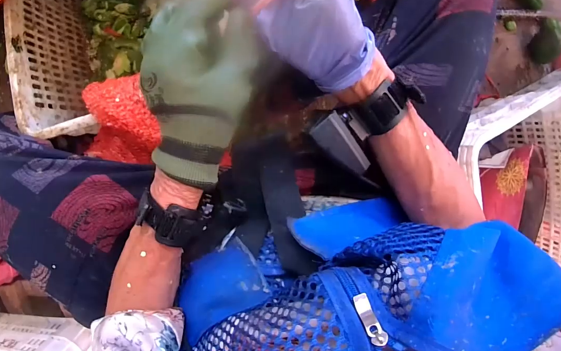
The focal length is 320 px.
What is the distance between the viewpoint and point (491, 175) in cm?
54.6

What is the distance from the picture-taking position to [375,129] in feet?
0.90

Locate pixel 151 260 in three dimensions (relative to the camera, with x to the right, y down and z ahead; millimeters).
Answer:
(-102, 73, 243)

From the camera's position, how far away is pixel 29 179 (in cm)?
24.2

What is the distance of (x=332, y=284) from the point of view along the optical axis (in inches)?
7.30

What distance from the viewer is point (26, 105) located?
0.37 m

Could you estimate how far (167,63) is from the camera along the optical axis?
0.633 ft

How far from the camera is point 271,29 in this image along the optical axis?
9.16 inches

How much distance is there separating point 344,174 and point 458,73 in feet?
0.53

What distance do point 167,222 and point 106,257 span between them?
11.3cm

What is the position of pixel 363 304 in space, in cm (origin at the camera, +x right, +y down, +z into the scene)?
(4.8, 7.4, 16.9)

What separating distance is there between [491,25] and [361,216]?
25.7cm

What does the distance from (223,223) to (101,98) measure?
216 mm

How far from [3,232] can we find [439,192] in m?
0.43

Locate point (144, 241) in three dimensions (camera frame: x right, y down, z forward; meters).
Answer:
(-0.106, 0.057, 0.242)

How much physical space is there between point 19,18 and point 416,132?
0.59m

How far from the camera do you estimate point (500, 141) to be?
68.6 cm

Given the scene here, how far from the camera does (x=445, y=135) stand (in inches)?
12.60
